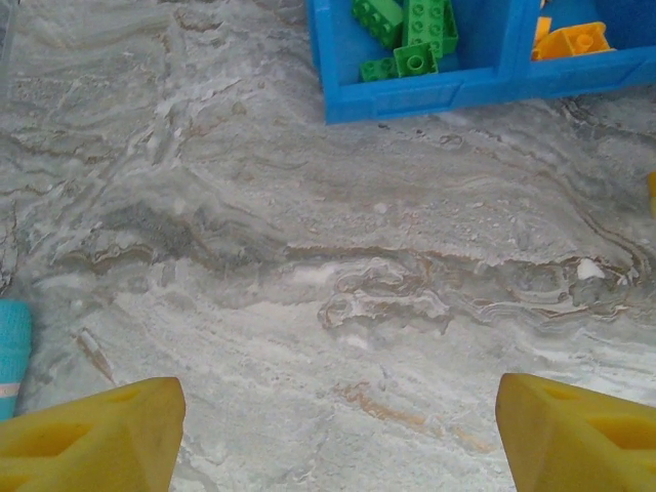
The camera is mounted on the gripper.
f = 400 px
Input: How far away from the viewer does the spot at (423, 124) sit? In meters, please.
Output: 0.374 m
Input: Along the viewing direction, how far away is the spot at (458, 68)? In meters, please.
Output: 0.383 m
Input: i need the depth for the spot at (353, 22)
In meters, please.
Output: 0.406 m
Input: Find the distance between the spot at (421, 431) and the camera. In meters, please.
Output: 0.297 m
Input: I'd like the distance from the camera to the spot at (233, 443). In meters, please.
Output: 0.298 m
